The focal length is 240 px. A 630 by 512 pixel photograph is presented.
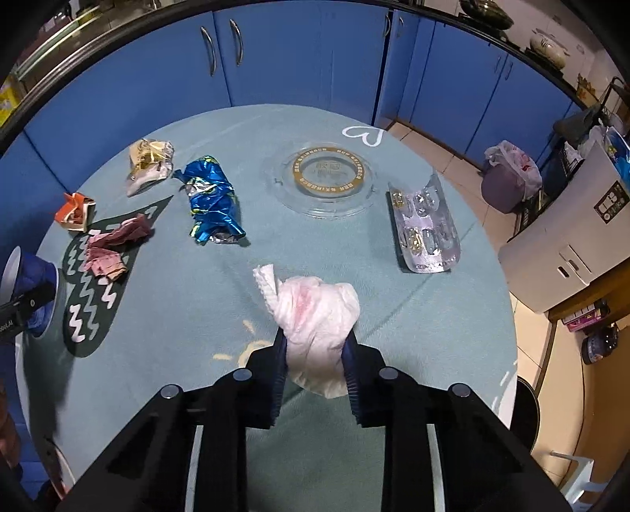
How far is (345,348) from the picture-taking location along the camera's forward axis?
0.100 m

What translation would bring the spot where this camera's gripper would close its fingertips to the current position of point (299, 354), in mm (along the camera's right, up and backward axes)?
(-8, -3, 25)

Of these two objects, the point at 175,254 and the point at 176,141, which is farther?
the point at 176,141

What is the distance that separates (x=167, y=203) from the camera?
0.180 metres

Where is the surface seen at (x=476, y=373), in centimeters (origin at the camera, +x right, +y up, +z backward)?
(10.2, -6.7, -11.7)

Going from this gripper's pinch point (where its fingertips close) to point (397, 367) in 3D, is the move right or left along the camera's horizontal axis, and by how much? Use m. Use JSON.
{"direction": "right", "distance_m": 0.045}

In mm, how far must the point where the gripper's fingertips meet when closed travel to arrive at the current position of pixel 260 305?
38

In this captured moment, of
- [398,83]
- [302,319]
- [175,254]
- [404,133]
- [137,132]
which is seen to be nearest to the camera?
[302,319]

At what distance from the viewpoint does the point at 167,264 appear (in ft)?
0.501

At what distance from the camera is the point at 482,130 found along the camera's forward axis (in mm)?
890

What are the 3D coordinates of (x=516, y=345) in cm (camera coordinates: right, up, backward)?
(14.7, -5.7, -12.3)

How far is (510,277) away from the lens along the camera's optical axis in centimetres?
74.9

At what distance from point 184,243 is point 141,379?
10.3 cm

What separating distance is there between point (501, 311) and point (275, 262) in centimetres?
16.4

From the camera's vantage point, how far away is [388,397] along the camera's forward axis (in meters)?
0.069

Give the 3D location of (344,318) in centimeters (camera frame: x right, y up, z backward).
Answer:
(1.3, -2.3, -10.6)

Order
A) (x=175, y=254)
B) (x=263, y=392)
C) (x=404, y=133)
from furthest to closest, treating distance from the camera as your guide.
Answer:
(x=404, y=133) → (x=175, y=254) → (x=263, y=392)

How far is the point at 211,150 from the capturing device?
0.692ft

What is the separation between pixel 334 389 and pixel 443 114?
1.438 meters

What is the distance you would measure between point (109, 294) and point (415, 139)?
1487 mm

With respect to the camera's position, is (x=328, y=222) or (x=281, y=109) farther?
(x=281, y=109)

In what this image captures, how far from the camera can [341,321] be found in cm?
10.5

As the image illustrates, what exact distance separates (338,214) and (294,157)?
0.248 feet

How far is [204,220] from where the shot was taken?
0.149 m

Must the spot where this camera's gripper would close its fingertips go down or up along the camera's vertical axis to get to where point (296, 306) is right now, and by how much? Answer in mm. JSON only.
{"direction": "up", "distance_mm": 19}

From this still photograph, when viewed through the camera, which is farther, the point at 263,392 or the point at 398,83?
the point at 398,83

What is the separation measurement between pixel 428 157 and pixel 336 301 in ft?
4.323
